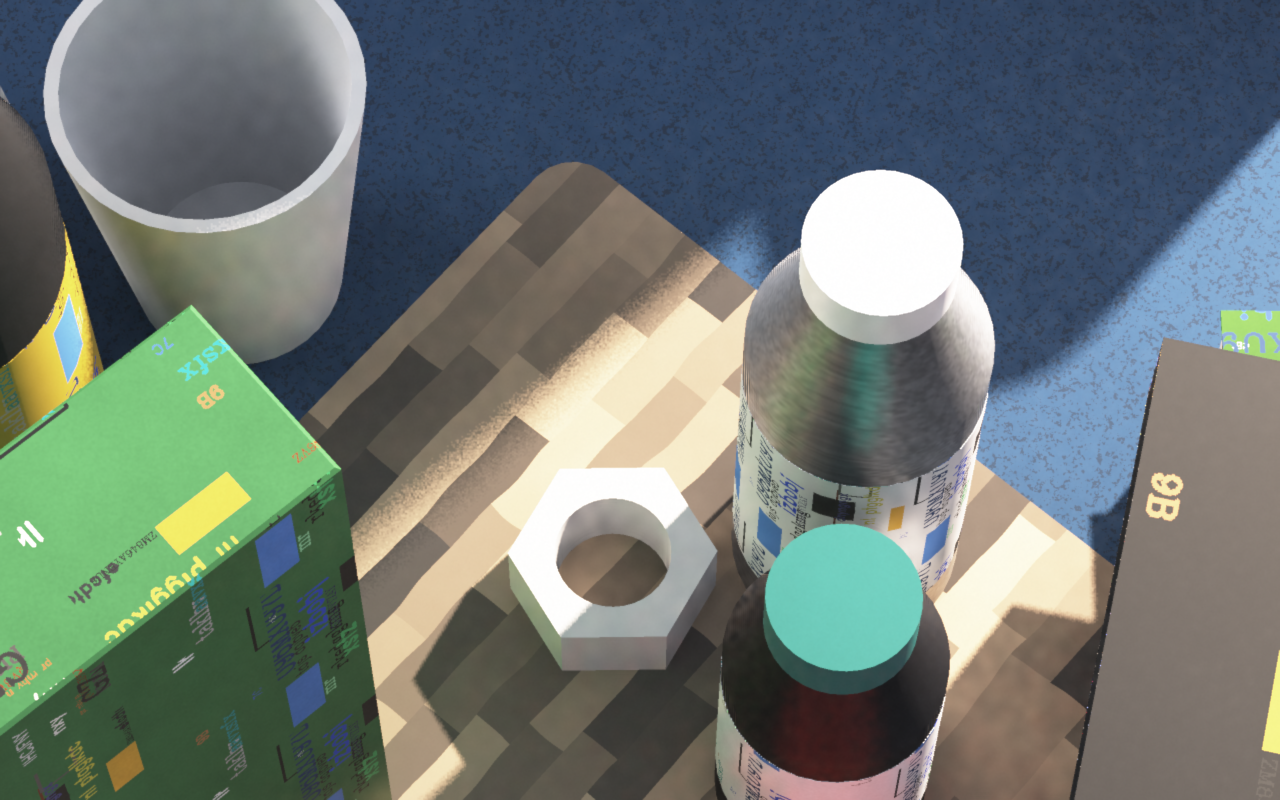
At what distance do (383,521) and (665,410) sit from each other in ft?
0.220

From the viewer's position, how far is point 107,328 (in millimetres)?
953

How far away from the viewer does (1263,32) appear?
98.4 centimetres

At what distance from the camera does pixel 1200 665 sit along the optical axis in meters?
0.854

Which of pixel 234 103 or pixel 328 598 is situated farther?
pixel 234 103

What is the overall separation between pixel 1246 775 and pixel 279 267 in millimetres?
226

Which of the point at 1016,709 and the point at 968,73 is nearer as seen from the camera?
the point at 1016,709

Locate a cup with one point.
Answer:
[214, 151]

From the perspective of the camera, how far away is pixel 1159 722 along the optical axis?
2.786ft

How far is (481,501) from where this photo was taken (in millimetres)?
937

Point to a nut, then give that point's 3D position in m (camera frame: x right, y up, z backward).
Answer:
(598, 513), at (-0.009, -0.024, -0.922)

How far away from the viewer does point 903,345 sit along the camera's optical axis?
809 millimetres

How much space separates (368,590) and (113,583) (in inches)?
7.81

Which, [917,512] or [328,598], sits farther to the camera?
[917,512]

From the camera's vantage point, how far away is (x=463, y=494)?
937 millimetres

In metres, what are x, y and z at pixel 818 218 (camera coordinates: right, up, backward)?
(0.033, 0.034, -0.800)

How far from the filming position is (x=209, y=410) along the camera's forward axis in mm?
745

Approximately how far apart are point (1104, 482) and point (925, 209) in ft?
0.511

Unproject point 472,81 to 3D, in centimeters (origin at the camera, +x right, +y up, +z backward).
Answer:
(-3.8, 7.3, -97.8)
